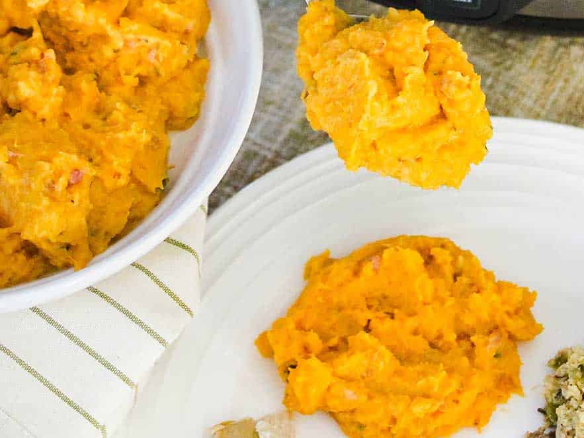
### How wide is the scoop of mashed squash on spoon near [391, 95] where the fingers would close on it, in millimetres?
58 millimetres.

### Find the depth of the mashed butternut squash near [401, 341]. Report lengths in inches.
27.1 inches.

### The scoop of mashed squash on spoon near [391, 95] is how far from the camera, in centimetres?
66.2 centimetres.

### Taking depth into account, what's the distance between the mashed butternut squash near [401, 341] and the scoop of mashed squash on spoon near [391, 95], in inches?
3.7 inches.

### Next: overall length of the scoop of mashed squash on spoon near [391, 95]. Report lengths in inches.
3.2 inches.

